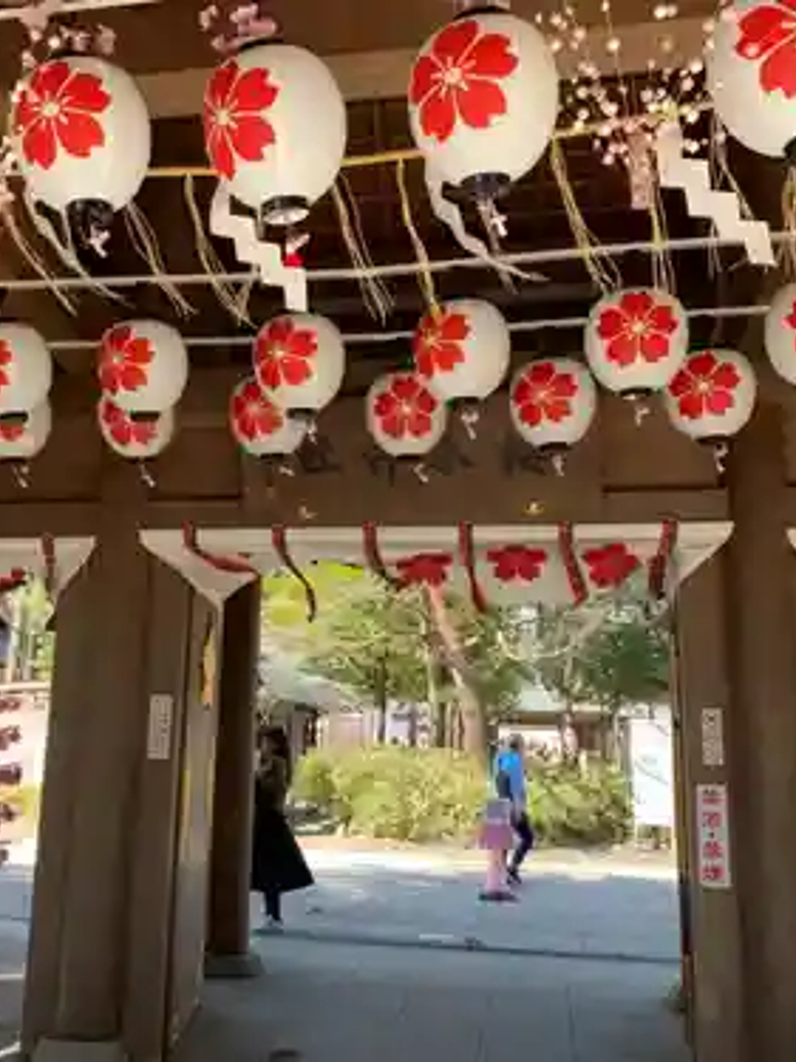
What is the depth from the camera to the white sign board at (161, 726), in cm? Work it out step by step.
Edge pixels: (162, 693), (158, 760)
Actual size parallel to the image plane ~ 33.5 cm
Apparent size = sqrt((162 - 158)**2 + (760 - 693)**2) = 67 px
Focal length ~ 1140 px
Distance = focal length * actual size / apparent size = 1140 * 33.5 / 67 = 570.0 cm
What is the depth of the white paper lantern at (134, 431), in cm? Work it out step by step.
Edge pixels: (98, 426), (175, 426)
Actual size parallel to the image plane ~ 34.1 cm
Apparent size = 175 - 98 = 77 px
Distance = focal length * actual size / apparent size = 1140 * 34.1 / 77 = 504.9 cm
